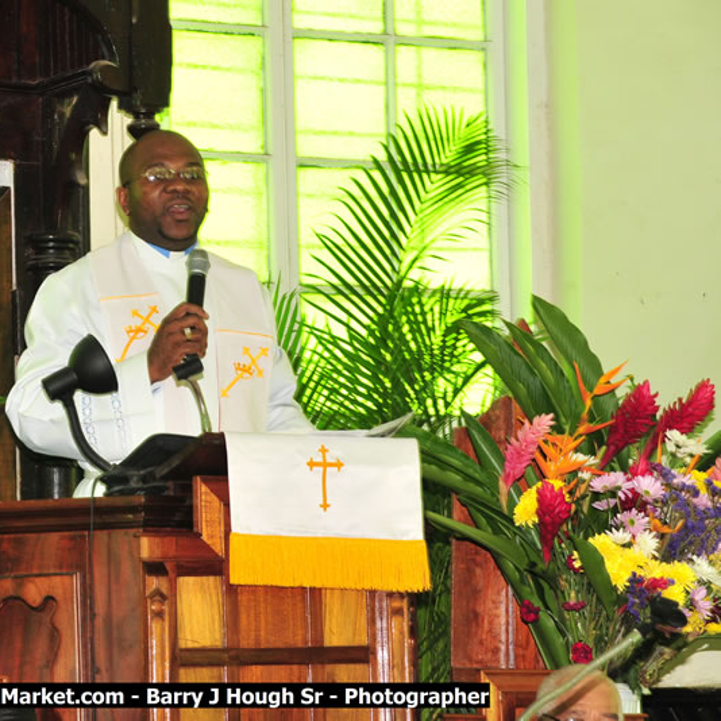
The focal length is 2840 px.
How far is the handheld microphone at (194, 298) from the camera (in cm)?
697.4
